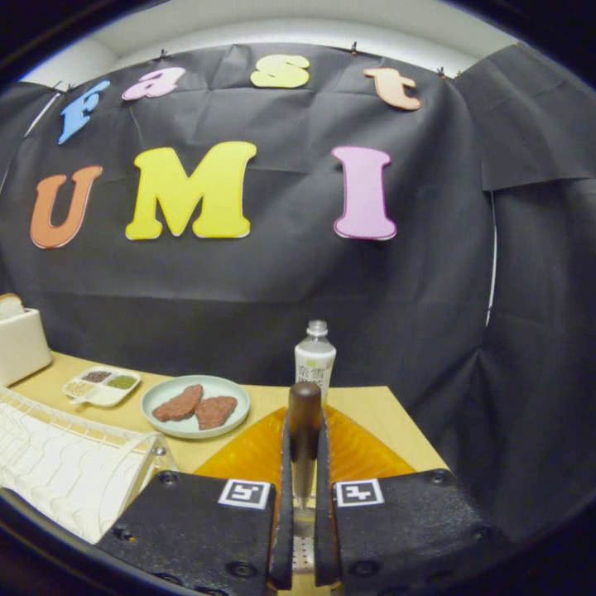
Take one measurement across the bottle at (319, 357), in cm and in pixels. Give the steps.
Physical span ≈ 5.7 cm
Edge pixels: (294, 352), (334, 360)
Apparent span = sqrt((334 - 294)^2 + (360 - 352)^2) = 41 px
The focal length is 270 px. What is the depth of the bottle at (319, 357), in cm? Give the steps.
Distance = focal length * physical span / apparent span = 270 * 5.7 / 41 = 37.5 cm
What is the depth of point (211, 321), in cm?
63.6
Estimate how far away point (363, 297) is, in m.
0.663
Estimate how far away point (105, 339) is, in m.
0.605
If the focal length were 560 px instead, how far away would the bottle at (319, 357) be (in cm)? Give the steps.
Distance = focal length * physical span / apparent span = 560 * 5.7 / 41 = 77.9 cm
